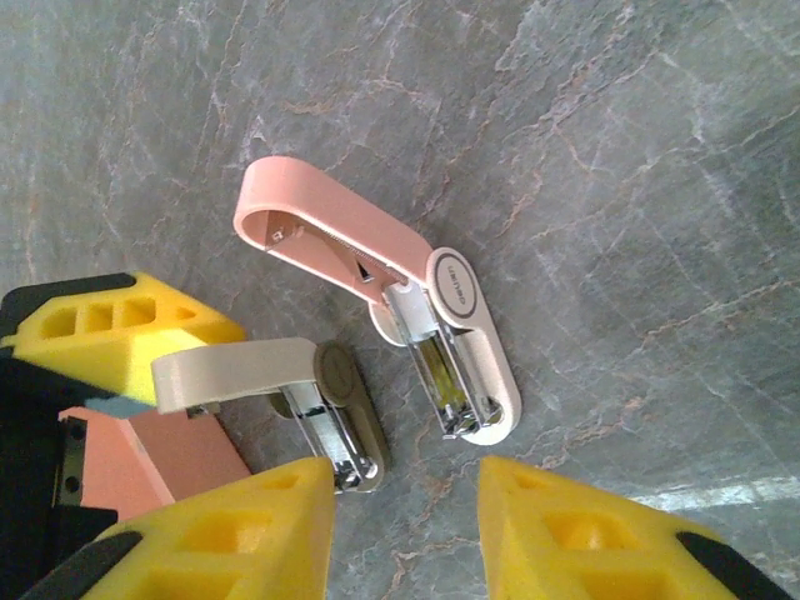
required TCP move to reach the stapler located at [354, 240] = Left: 1.3 cm / up: 3.1 cm / forward: 5.0 cm
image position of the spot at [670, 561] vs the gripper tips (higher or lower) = Lower
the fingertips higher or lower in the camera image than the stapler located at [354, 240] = Lower
